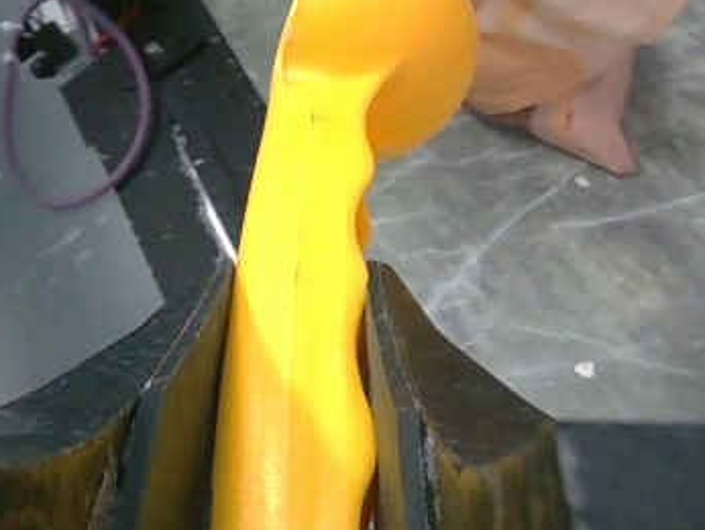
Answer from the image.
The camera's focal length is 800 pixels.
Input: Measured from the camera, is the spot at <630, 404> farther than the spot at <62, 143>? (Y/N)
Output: N
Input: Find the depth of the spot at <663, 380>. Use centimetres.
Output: 42.2 centimetres from the camera.
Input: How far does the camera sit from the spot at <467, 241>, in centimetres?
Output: Around 47.3 centimetres.
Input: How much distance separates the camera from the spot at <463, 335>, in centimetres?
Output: I'd estimate 45.9 centimetres.
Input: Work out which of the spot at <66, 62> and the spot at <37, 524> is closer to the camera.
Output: I'd say the spot at <37, 524>.
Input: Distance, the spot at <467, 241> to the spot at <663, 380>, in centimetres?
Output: It's about 12.8 centimetres.
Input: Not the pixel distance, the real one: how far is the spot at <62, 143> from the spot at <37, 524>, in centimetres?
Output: It comes to 57.4 centimetres.
